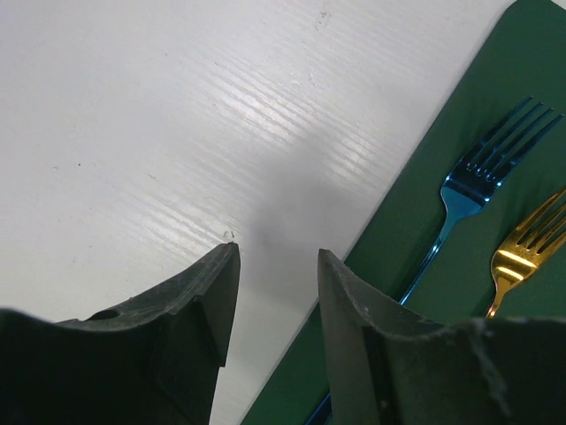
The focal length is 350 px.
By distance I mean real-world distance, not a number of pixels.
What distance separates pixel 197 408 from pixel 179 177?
0.118 meters

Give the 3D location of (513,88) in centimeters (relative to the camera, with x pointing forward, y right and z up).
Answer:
(16.0, 10.6, 6.0)

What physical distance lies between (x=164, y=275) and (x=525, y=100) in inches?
7.78

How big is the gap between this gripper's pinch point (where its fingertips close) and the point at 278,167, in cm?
4.7

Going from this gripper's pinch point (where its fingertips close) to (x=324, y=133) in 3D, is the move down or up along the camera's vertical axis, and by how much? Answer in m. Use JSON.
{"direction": "up", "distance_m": 0.057}

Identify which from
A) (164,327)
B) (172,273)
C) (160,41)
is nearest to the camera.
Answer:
(164,327)

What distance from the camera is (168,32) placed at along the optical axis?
0.166 metres

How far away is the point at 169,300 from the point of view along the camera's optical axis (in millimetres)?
86

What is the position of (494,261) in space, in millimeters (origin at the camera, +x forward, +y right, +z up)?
(174, 105, -23)

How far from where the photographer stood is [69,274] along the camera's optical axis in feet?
0.624

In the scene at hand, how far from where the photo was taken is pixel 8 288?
19.4 centimetres

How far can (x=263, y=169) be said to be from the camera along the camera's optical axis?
0.572 feet

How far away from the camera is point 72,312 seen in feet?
0.637

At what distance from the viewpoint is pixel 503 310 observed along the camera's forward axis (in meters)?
0.179

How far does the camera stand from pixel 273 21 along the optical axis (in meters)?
0.162

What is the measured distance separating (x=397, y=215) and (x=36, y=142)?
0.190 metres

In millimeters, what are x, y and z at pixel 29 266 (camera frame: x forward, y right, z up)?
(191, -143, -28)

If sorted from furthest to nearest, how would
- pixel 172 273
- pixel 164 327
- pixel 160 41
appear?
pixel 172 273
pixel 160 41
pixel 164 327

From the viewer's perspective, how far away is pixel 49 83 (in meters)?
0.173

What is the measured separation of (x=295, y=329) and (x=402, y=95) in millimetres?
132

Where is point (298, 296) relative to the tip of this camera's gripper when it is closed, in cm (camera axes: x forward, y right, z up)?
(3.5, 1.1, -2.7)

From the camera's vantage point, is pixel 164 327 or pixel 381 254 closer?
pixel 164 327

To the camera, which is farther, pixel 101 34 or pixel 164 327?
pixel 101 34

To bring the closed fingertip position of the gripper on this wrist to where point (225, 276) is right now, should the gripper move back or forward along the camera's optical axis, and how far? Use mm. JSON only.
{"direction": "back", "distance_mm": 32}

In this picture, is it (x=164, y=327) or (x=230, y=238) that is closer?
(x=164, y=327)

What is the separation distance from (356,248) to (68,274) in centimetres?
15.8

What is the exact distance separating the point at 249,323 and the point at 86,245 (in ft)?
0.323
